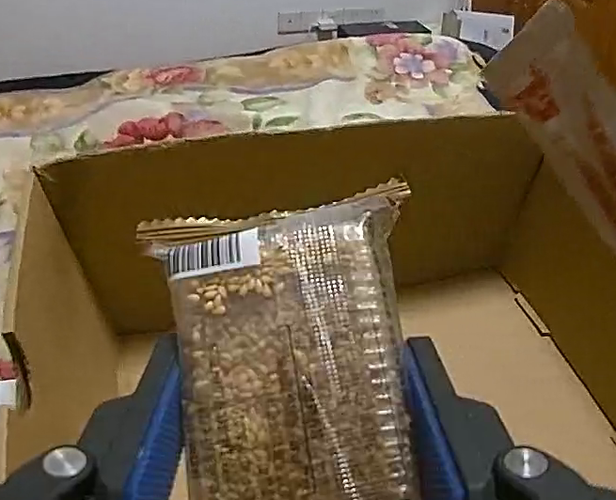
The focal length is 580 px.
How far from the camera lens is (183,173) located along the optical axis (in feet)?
0.908

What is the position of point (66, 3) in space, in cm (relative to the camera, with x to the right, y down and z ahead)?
(-80.8, -81.0, 168.0)

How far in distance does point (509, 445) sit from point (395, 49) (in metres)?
1.326

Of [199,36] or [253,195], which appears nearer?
[253,195]

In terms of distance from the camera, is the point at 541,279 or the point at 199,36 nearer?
the point at 541,279

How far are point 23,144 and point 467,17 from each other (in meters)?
1.583

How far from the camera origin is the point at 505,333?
0.351m

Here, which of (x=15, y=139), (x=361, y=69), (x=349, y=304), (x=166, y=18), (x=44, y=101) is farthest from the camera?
(x=166, y=18)

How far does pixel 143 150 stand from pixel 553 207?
0.801 ft

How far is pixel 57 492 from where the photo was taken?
0.230ft

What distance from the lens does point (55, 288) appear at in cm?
24.0

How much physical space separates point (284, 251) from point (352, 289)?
15 mm

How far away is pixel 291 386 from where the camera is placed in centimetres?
10.4

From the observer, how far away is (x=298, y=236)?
116 millimetres

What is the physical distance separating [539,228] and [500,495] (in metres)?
0.306

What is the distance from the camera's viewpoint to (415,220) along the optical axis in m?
0.343

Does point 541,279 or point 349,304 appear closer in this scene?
point 349,304

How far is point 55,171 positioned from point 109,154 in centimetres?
2.8

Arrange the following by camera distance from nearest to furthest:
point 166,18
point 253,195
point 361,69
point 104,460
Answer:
1. point 104,460
2. point 253,195
3. point 361,69
4. point 166,18

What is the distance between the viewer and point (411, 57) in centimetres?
128.1

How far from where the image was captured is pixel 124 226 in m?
0.285

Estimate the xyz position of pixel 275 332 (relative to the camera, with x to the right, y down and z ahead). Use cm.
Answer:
(-0.6, 1.5, 10.7)

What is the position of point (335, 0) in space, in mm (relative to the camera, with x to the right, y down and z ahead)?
(104, -922, 2006)
